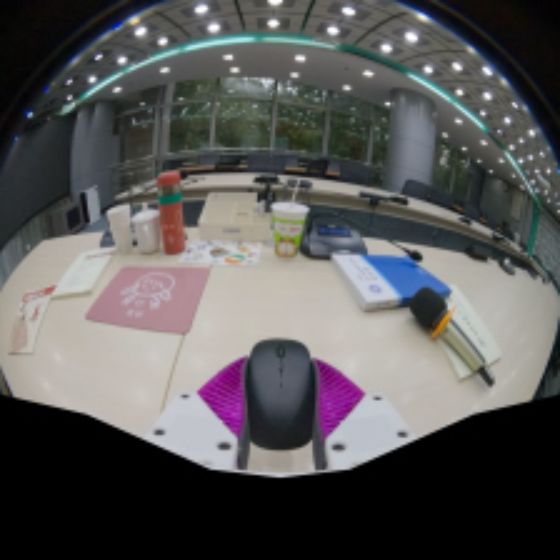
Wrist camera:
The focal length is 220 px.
Which is the more faraway one, pixel [193, 118] or pixel [428, 278]?
=> Pixel [193, 118].
Work out how far pixel [193, 118] is from pixel [423, 181]. In cm, please.
=> About 505.9cm.
What's the straight distance from pixel [396, 203] over to pixel [361, 443] (cm)?
=> About 200.2cm.
Please tell me the depth of pixel [396, 203] as seen from the camera. In cm, please.
=> About 164.7cm.
What's the distance between pixel [321, 303] and pixel [428, 278] (cm)?
=> About 33.4cm.
